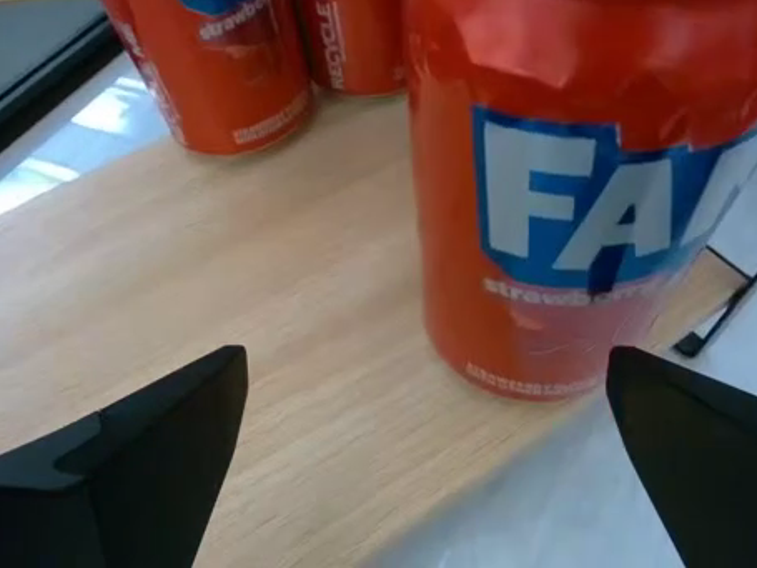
Where does the red can at column 205, row 19 sit laterally compared with the fingertips?
Answer:
left: 6.6 centimetres
How far in front of the tool tip does the red can at column 205, row 19 sit along the approach axis, ignoring sideways offset?
Answer:
9.6 centimetres
How much do I need to move up or down, in my own frame, to center the gripper on the red can at column 205, row 19?
Answer:
up: 7.4 centimetres
